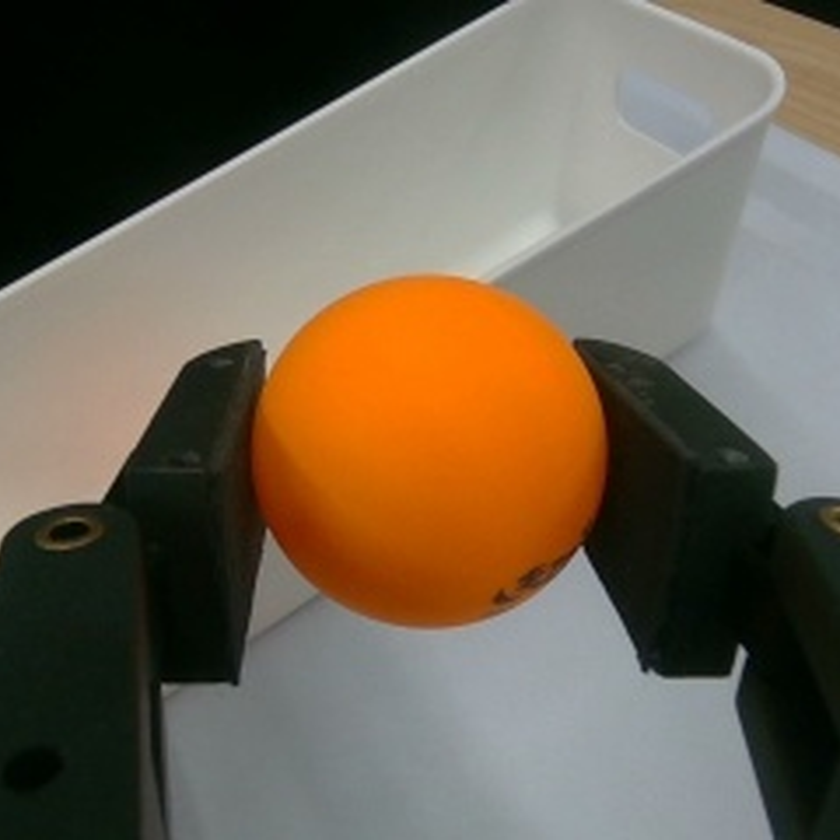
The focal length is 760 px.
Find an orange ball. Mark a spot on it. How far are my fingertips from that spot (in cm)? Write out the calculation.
Where the fingertips would meet: pixel (422, 463), depth ≈ 11.2 cm
Orange ball: pixel (428, 439), depth ≈ 8.2 cm
Forward = object depth - fingertip depth = 8.2 - 11.2 = -3.0 cm
Right of the fingertips ≈ -0.2 cm
Down from the fingertips ≈ -0.4 cm
Straight-line distance = √(forward² + right² + down²) = √((-3.0)² + (-0.2)² + (-0.4)²) = 3.0 cm
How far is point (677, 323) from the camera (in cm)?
25.3
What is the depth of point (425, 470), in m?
0.08
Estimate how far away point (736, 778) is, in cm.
19.4
